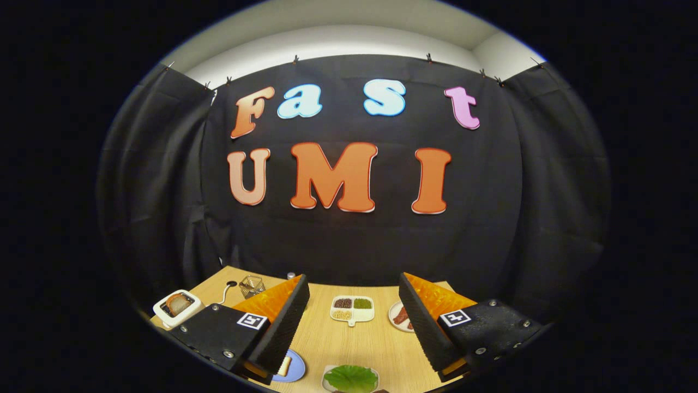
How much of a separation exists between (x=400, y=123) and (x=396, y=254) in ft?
2.039

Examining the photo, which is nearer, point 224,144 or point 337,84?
point 337,84

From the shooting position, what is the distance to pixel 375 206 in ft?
2.299

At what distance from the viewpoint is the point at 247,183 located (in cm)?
77.0

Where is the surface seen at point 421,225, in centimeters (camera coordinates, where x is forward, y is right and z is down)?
(70.1, 27.7, 10.2)

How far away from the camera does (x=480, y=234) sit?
2.219 feet

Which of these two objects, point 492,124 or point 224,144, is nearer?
point 492,124

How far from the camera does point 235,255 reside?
0.929 meters

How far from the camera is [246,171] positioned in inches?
29.73

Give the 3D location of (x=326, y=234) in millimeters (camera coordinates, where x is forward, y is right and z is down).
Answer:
(753, -120, 155)

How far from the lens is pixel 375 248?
73.9 cm

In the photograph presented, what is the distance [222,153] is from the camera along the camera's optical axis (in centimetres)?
76.1

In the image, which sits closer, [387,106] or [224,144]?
[387,106]

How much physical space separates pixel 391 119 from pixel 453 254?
0.728 meters

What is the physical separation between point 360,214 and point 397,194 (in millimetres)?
177

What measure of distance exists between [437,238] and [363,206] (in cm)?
35.8

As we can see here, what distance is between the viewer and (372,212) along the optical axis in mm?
708

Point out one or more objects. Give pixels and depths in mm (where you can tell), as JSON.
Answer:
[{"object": "white plate", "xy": [397, 316], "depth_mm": 464}, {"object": "white tray", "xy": [326, 376]}, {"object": "white cord", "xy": [227, 292]}, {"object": "little divided dish", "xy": [353, 309], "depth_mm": 515}, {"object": "blue plate", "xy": [294, 367]}, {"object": "small clear glass", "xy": [251, 285]}]
